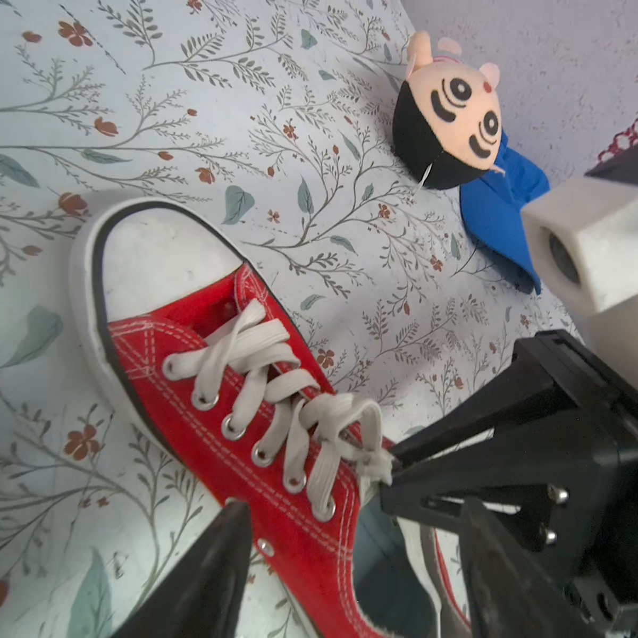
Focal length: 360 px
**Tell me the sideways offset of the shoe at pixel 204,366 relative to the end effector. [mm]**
66 left

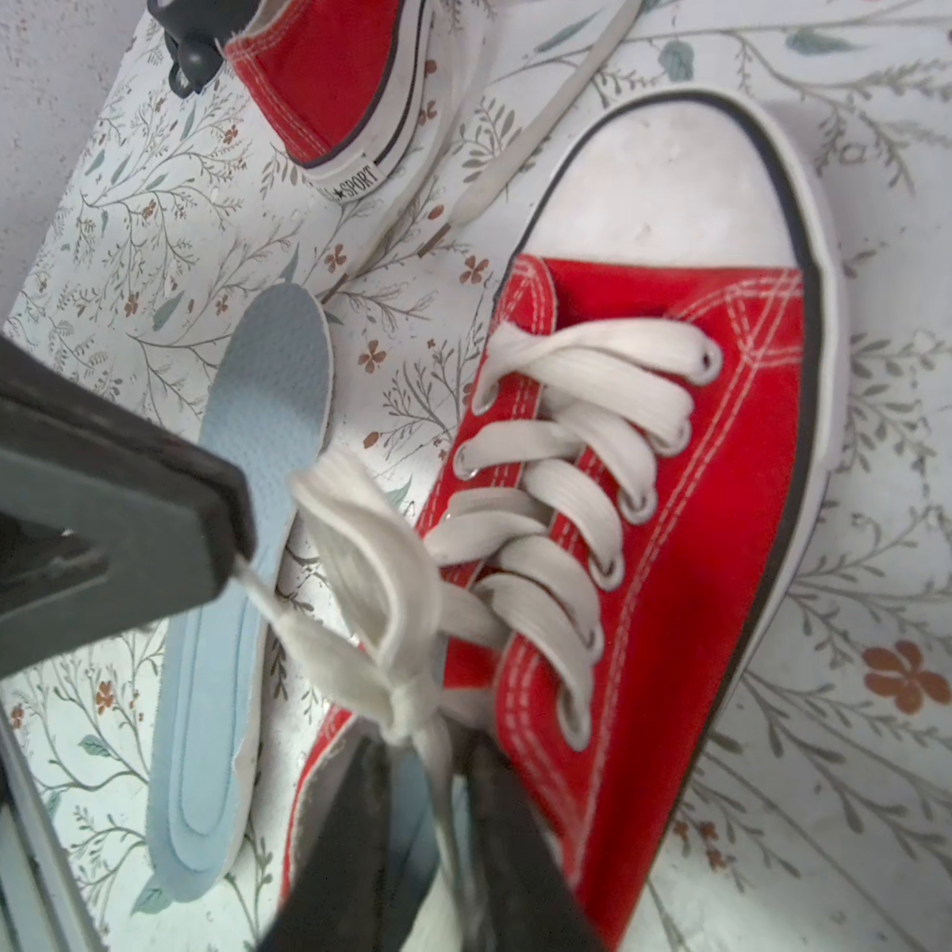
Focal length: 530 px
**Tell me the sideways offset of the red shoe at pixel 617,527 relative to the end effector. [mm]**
37 right

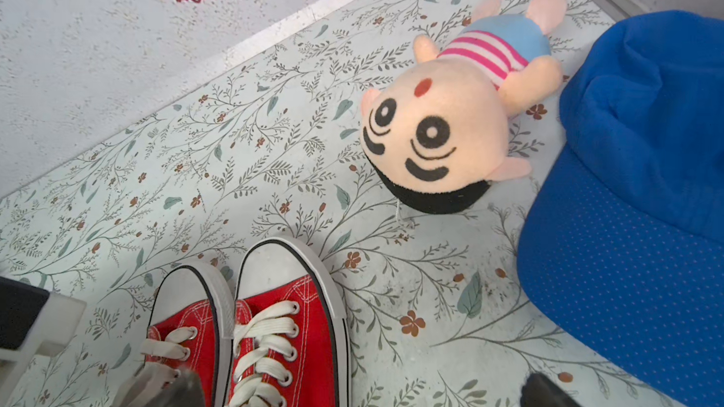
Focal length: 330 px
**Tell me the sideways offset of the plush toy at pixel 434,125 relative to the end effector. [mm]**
46 right

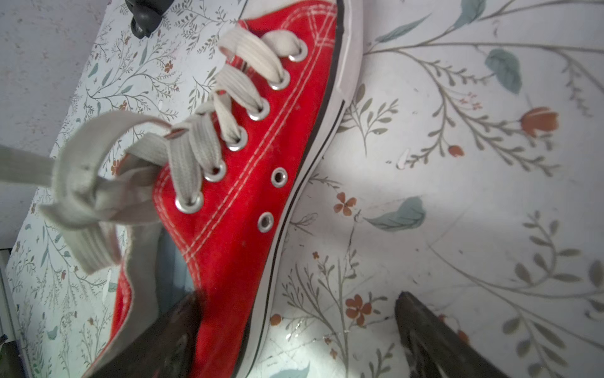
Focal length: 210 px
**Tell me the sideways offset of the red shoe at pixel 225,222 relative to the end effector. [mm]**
30 left

